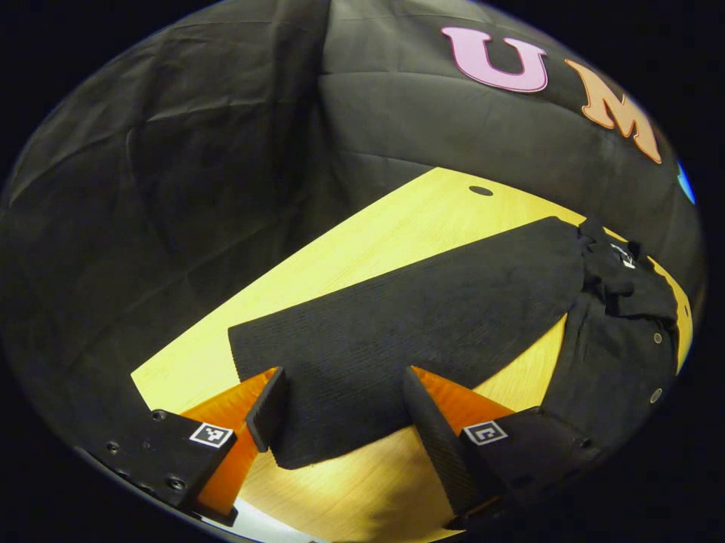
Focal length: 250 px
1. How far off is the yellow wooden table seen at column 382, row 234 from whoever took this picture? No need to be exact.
approximately 26 centimetres
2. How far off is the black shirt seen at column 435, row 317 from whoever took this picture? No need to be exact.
approximately 17 centimetres
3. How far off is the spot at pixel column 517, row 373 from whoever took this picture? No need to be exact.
approximately 13 centimetres
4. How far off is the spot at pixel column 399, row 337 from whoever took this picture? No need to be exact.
approximately 15 centimetres
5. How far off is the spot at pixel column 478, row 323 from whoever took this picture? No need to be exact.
approximately 16 centimetres
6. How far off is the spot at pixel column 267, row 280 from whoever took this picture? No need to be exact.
approximately 19 centimetres
